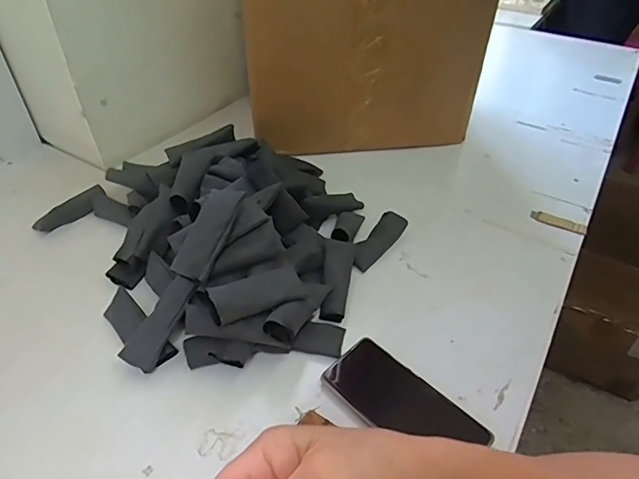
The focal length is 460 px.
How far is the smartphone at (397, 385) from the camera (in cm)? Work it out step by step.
Edge pixels: (356, 344), (491, 445)
Real size across the view ≈ 16.8 cm
Size in the image = √((491 − 356)² + (445 − 344)²) = 169 px
Distance = focal length × real size / size in the image = 460 × 16.8 / 169 = 45.7 cm
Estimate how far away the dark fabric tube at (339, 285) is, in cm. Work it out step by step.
Edge pixels: (340, 241), (333, 321)
Real size across the view ≈ 9.9 cm
Size in the image = √((340 − 333)² + (321 − 241)²) = 80 px
Distance = focal length × real size / size in the image = 460 × 9.9 / 80 = 56.9 cm
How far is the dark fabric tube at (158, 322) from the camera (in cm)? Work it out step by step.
Edge pixels: (186, 278), (134, 366)
Real size across the view ≈ 10.9 cm
Size in the image = √((186 − 134)² + (366 − 278)²) = 102 px
Distance = focal length × real size / size in the image = 460 × 10.9 / 102 = 49.2 cm
